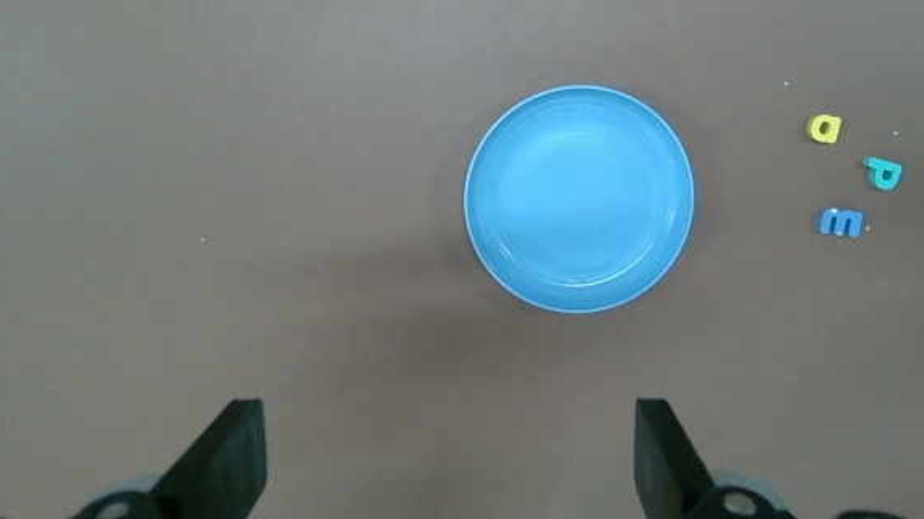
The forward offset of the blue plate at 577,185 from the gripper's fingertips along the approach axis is 15.4in.
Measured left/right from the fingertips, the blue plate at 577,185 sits 3.4in to the right.
